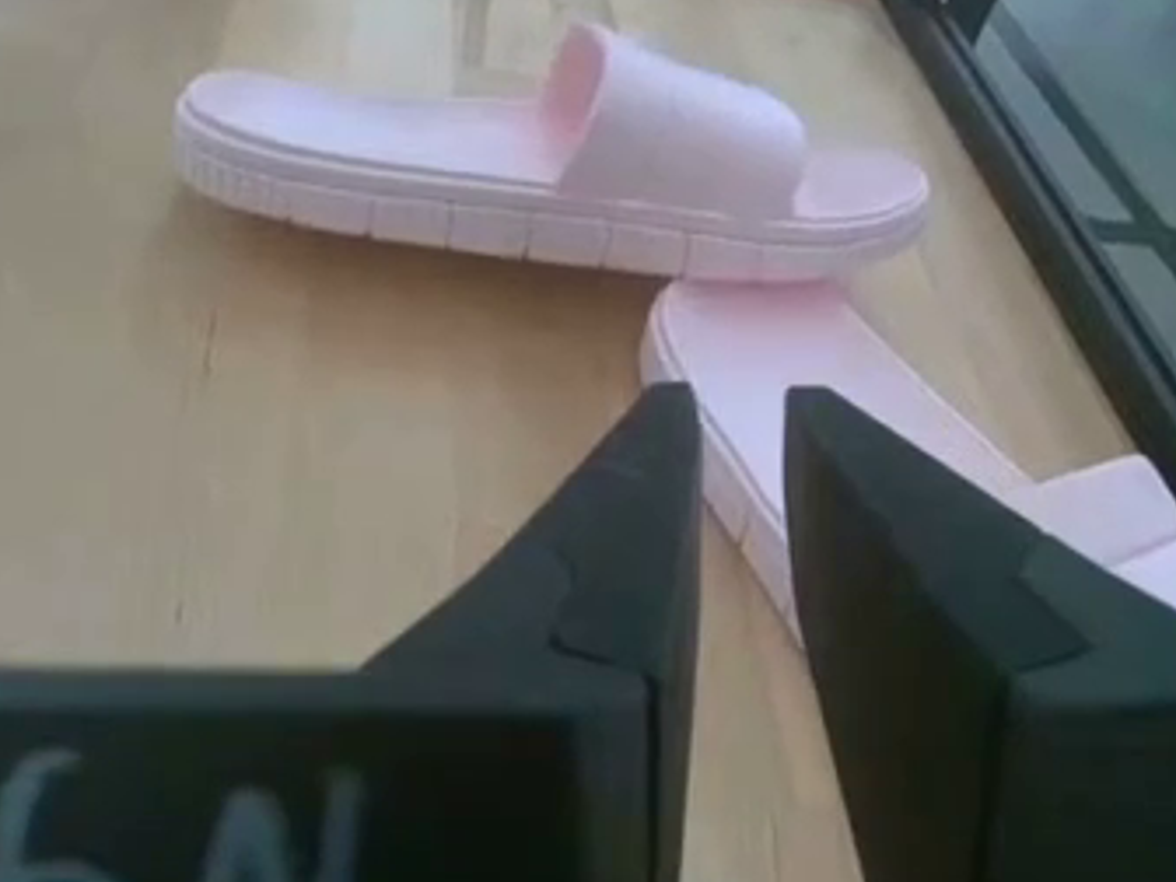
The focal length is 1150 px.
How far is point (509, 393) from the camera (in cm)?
35.8
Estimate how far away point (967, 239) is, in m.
0.49
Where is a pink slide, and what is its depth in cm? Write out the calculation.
Pixel: (649, 169)
Edge pixels: (181, 101), (925, 183)
Apparent span = √((925 - 181)² + (183 - 101)²) = 749 px
Physical span ≈ 24.7 cm
Depth = focal length × physical span / apparent span = 1150 × 24.7 / 749 = 37.9 cm
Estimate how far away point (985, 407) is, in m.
0.40
